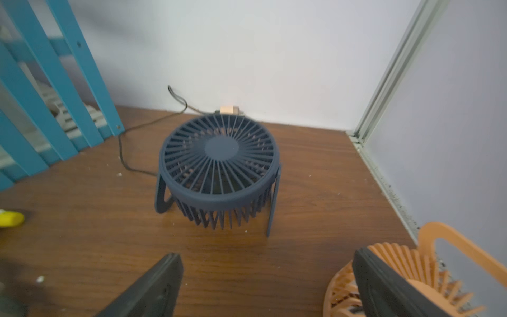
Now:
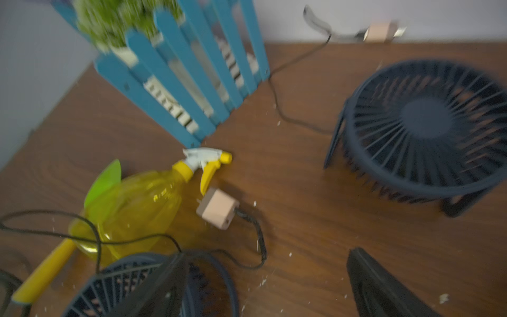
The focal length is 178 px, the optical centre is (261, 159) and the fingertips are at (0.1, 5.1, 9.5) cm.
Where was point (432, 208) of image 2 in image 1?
[258, 234]
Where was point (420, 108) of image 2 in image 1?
[219, 143]
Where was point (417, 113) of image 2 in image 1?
[216, 146]
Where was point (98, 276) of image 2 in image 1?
out of view
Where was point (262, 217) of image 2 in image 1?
[47, 296]
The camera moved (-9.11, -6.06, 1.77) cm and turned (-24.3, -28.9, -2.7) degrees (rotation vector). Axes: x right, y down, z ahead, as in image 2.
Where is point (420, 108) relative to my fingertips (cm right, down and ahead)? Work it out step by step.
Same point in image 1: (219, 143)
Lens distortion: small
Corrected for the turn = (219, 143) rotated by (24.3, 28.9, 2.7) degrees = (316, 56)
Shift in x = 316 - 420 = -104 px
Pixels from centre = 316 - 261 = 55 px
Depth = (focal length * move right - pixels from centre * move ahead) / shift = (178 * (-9.11) - 55 * 1.77) / (-104) = (-1621.58 - 97.35) / (-104) = -1718.93 / (-104) = 16.5 cm
Right of the camera: about 14.8 cm
Down from the camera: about -4.5 cm
From the fingertips = (right, down, depth) - fingertips = (14.8, -4.5, 16.5) - (0.1, 5.1, 9.5) = (14.7, -9.6, 7.0) cm
Would closing now pinch that exact spot? no
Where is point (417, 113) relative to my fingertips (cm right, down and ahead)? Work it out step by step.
Same point in image 1: (216, 146)
Lens distortion: small
Corrected for the turn = (216, 146) rotated by (24.3, 28.9, 2.7) degrees = (312, 60)
Shift in x = 312 - 417 = -105 px
Pixels from centre = 312 - 261 = 51 px
Depth = (focal length * move right - pixels from centre * move ahead) / shift = (178 * (-9.11) - 51 * 1.77) / (-105) = (-1621.58 - 90.27) / (-105) = -1711.85 / (-105) = 16.3 cm
Right of the camera: about 14.3 cm
Down from the camera: about -4.0 cm
From the fingertips = (right, down, depth) - fingertips = (14.3, -4.0, 16.3) - (0.1, 5.1, 9.5) = (14.2, -9.1, 6.8) cm
Would closing now pinch that exact spot? no
